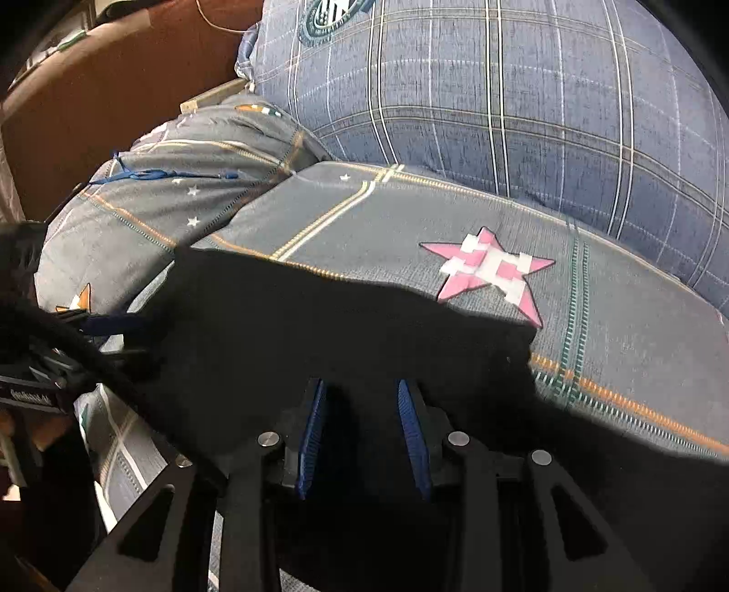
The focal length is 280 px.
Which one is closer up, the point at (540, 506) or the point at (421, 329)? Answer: The point at (540, 506)
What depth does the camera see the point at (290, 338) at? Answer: 153 mm
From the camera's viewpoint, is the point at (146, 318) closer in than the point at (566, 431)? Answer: No
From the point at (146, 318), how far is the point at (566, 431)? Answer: 309 mm
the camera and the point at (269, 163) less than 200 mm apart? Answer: No
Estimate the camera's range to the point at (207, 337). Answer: 166 mm
